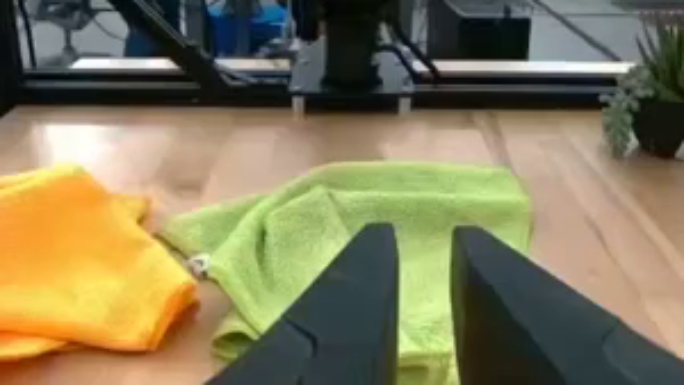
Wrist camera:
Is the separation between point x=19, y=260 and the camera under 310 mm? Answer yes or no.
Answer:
no
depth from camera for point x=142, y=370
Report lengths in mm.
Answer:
Roughly 377 mm.
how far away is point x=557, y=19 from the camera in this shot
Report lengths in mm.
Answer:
Around 3600 mm.
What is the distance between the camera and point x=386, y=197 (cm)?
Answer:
Its depth is about 54.1 cm.
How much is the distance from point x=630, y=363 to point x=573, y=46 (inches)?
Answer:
They're about 132.2 in apart.
